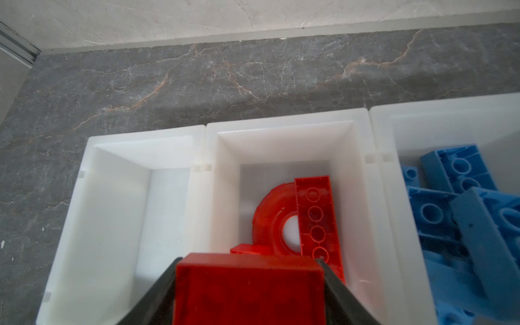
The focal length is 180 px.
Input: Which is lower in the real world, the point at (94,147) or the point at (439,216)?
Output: the point at (439,216)
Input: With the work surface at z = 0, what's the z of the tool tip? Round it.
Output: ~10 cm
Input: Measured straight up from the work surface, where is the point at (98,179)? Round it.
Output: ~7 cm
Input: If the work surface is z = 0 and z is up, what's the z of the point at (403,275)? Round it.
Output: ~8 cm
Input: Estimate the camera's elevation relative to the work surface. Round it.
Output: ~20 cm
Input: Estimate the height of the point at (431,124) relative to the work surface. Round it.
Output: ~7 cm
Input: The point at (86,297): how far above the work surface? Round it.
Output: ~6 cm
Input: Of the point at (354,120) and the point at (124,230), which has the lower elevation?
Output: the point at (124,230)
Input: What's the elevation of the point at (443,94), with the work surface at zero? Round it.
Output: ~0 cm
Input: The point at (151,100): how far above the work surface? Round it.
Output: ~0 cm
